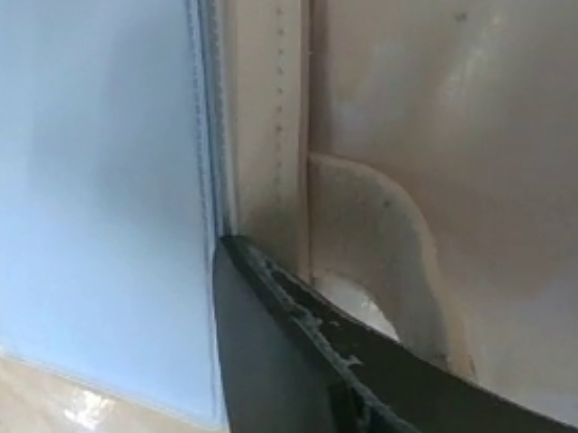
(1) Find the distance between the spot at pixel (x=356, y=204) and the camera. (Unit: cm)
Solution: approximately 14.2 cm
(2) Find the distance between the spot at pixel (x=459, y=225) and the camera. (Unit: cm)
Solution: approximately 13.7 cm
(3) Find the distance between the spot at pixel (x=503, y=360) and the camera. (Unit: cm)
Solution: approximately 14.5 cm
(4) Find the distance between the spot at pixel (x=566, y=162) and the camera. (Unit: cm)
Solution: approximately 12.6 cm
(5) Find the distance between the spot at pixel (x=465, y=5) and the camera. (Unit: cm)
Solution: approximately 12.2 cm
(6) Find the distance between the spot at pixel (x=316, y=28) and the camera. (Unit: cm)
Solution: approximately 13.3 cm
